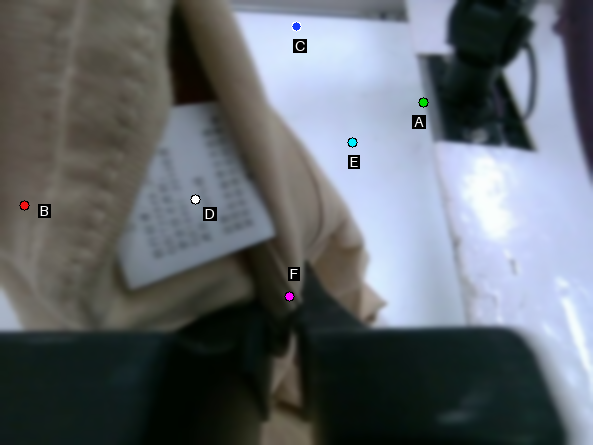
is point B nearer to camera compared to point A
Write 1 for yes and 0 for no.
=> 1
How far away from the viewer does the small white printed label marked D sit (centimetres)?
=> 8.0 cm
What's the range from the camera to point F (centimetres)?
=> 9.3 cm
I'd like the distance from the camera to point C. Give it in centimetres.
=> 62.1 cm
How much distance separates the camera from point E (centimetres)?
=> 45.6 cm
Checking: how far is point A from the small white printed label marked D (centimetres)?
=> 50.0 cm
